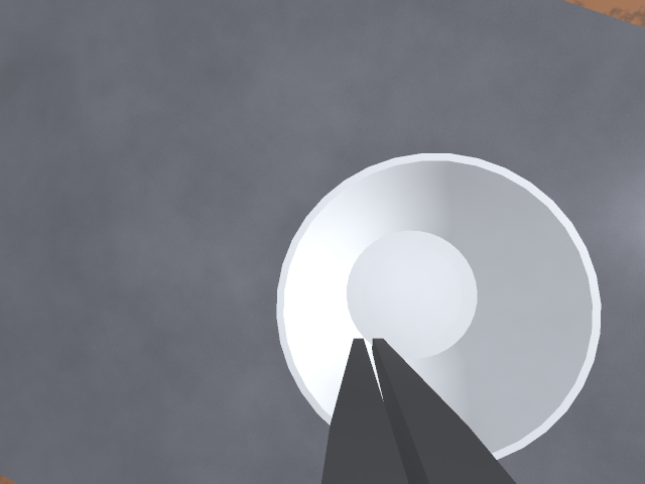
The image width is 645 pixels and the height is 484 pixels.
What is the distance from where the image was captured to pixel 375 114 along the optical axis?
0.144 meters

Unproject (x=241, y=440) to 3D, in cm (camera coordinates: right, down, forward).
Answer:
(-4.5, 11.0, 14.9)

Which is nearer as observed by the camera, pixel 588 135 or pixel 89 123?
pixel 588 135

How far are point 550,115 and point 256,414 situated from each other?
0.222 m

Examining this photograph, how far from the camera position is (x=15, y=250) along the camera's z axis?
16.0 centimetres

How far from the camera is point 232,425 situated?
149 millimetres

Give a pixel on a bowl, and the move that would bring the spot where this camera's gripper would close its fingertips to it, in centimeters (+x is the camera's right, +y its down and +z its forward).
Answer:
[445, 292], offset (4.2, -2.2, 1.0)

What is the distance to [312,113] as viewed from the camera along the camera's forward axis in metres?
0.146

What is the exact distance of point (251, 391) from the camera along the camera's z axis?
0.148 meters

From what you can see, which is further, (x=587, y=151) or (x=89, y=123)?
(x=89, y=123)

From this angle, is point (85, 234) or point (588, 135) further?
point (85, 234)

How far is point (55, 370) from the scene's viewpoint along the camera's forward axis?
6.20 inches

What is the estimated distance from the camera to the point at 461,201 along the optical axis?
0.122 metres

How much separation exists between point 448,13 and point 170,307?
21.9 centimetres

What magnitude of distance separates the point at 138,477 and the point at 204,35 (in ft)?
0.832

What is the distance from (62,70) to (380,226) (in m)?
0.206

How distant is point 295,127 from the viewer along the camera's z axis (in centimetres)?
14.7

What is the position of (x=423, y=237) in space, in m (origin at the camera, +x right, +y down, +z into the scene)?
(0.052, -0.002, 0.138)
